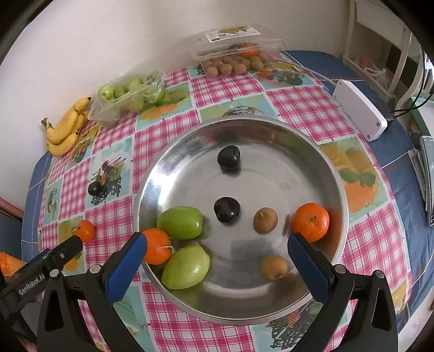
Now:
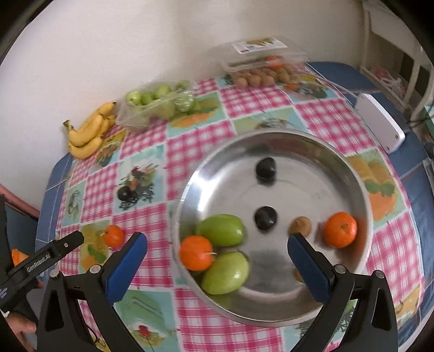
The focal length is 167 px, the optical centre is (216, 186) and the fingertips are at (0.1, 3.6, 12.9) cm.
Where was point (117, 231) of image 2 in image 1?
[89, 226]
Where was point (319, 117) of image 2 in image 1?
[292, 104]
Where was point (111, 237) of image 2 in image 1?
[83, 233]
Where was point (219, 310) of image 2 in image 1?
[180, 306]
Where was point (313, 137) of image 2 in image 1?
[283, 124]
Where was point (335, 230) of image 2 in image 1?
[303, 223]
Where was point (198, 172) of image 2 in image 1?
[159, 164]
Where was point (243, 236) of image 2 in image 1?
[203, 228]
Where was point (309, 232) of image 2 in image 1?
[275, 225]
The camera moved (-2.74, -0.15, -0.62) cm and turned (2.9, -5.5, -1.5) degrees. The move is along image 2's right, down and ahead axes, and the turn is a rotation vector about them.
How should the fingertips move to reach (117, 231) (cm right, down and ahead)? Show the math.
Match in image 1: (89, 226)
Lens distortion: too large to triangulate
Estimated depth ≈ 21.5 cm
Right of the camera ≈ -15.0 cm
Down from the camera ≈ 6.9 cm
Offset = (right, down, depth) − fingertips = (-15.0, 6.9, 21.5) − (0.1, 3.6, 12.9) = (-15.1, 3.3, 8.6) cm
Would closing now pinch that exact spot? no
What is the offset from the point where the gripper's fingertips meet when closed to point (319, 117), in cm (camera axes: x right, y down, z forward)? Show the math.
Match in image 1: (292, 104)
Lens distortion: too large to triangulate
Estimated depth ≈ 22.8 cm
Right of the camera ≈ 17.6 cm
Down from the camera ≈ -11.9 cm
Offset = (right, down, depth) − fingertips = (17.6, -11.9, 22.8) − (0.1, 3.6, 12.9) = (17.5, -15.5, 9.9) cm
Would closing now pinch that exact spot? no
